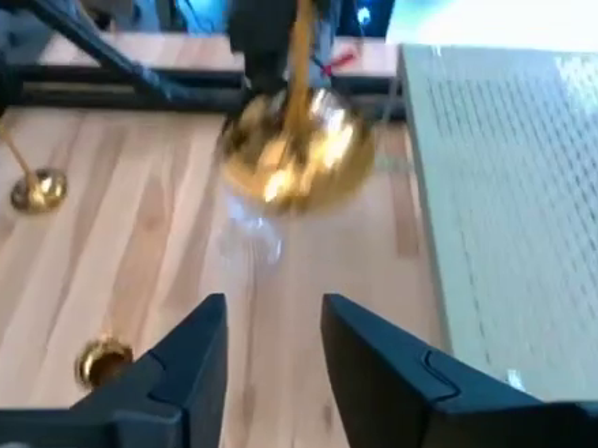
The along-axis distance from the fingertips to the matt pale-green perforated metal stand at (545,130) works out to 25 centimeters.
The end effector points straight at the matt pale-green perforated metal stand at (545,130) after shifting 22 centimeters right and 2 centimeters up.
